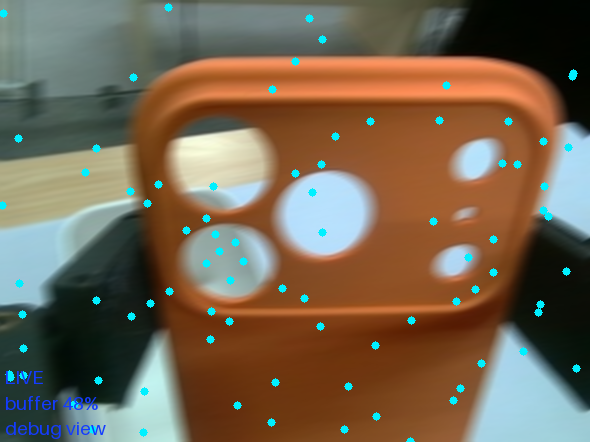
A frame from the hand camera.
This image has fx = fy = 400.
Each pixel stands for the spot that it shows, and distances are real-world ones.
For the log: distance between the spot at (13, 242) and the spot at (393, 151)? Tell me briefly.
Close to 340mm.
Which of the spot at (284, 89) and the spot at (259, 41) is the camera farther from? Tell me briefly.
Farther: the spot at (259, 41)
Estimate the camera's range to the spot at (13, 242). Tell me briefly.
Maybe 310mm.
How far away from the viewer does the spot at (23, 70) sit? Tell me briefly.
Approximately 1497mm.
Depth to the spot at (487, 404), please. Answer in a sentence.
It's about 301mm away.
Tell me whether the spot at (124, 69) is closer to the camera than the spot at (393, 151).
nope
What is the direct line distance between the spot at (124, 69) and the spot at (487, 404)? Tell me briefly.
Roughly 1747mm in a straight line.
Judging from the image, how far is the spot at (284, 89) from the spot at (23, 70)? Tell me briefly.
Approximately 1853mm.
